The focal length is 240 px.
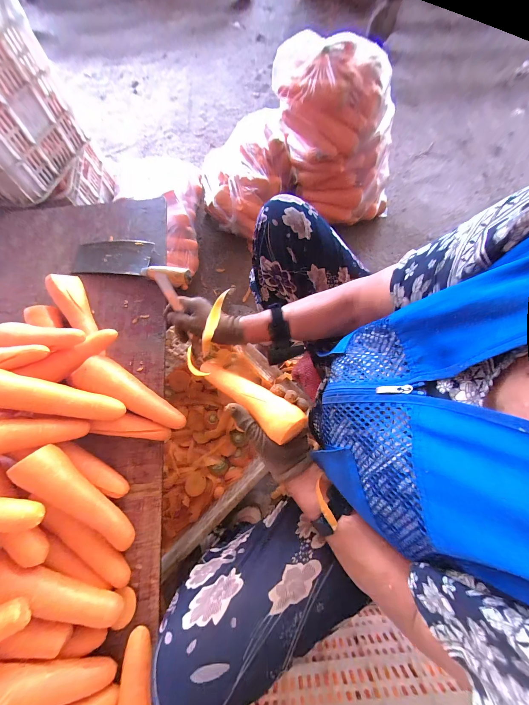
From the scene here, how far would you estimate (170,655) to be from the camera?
0.842ft

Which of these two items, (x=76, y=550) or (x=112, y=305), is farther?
(x=112, y=305)

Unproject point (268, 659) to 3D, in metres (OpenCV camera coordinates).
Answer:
(0.005, 0.333, 0.261)

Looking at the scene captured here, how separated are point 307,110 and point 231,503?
930 mm

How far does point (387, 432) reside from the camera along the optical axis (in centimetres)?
25.4

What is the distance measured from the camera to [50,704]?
0.28m

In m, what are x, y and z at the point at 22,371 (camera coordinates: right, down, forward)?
(-0.368, 0.028, 0.366)

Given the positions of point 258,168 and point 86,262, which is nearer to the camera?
point 86,262

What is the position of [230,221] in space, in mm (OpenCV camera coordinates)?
(-117, -448, 819)

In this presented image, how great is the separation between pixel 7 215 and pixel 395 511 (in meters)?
0.92

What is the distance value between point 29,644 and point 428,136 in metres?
1.79

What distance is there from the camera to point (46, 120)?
1.921 ft

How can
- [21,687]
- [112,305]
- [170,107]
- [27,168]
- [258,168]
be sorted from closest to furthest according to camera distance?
[21,687] → [112,305] → [27,168] → [258,168] → [170,107]

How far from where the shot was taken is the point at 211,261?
923 mm

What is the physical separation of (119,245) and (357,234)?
77.8 centimetres

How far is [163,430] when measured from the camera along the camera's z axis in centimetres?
40.7

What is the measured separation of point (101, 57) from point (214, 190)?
1.43m

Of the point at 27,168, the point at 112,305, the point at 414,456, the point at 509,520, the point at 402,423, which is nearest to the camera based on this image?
the point at 509,520

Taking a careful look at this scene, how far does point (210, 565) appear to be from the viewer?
33.8 cm

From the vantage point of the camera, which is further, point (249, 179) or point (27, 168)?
point (249, 179)

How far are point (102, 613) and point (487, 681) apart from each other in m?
0.42

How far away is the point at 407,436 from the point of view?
0.23m

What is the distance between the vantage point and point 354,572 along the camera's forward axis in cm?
29.1
